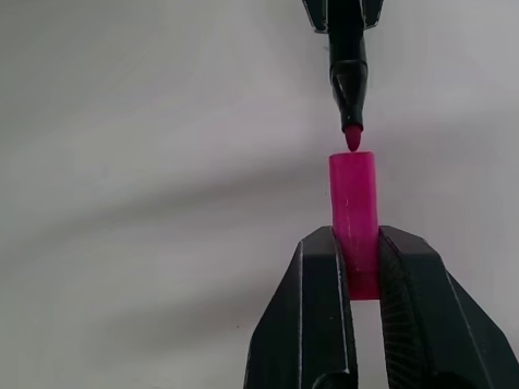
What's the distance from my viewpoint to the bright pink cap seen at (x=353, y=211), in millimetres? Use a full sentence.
The camera sees the bright pink cap seen at (x=353, y=211) at a depth of 95mm.
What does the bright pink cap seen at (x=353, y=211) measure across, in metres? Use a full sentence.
The physical width of the bright pink cap seen at (x=353, y=211) comes out to 0.010m.
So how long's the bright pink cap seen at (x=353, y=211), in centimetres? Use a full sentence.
Measured along its longest side, the bright pink cap seen at (x=353, y=211) is about 3.3cm.
